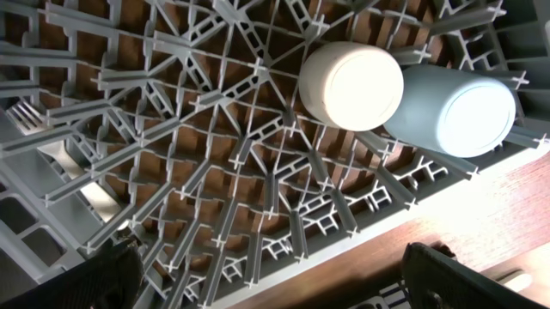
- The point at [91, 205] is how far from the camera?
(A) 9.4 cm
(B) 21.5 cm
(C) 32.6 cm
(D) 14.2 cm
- (C) 32.6 cm
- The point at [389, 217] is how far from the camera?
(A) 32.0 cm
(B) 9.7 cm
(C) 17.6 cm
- (A) 32.0 cm
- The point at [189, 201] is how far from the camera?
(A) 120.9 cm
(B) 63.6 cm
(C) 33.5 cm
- (C) 33.5 cm
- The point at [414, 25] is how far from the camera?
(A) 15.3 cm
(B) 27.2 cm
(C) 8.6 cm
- (B) 27.2 cm
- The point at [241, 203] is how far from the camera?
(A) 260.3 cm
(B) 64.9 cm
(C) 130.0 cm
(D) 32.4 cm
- (D) 32.4 cm
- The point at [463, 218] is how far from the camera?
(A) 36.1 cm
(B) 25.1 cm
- (A) 36.1 cm
